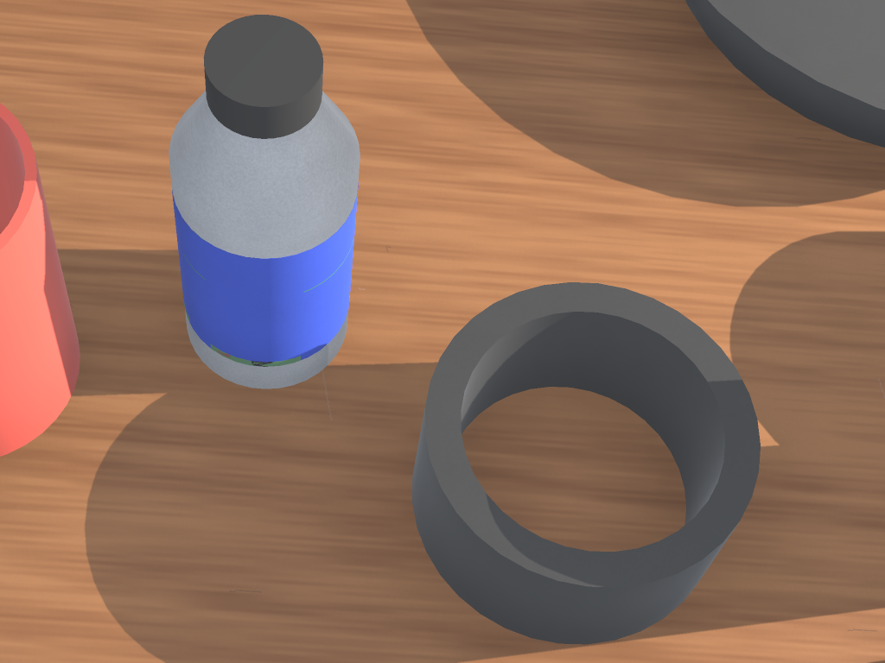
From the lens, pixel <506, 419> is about 19.0 inches away.
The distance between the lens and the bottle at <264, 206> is 15.7 inches.
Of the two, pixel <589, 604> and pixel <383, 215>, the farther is pixel <383, 215>.
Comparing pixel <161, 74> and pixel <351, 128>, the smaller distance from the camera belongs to pixel <351, 128>.
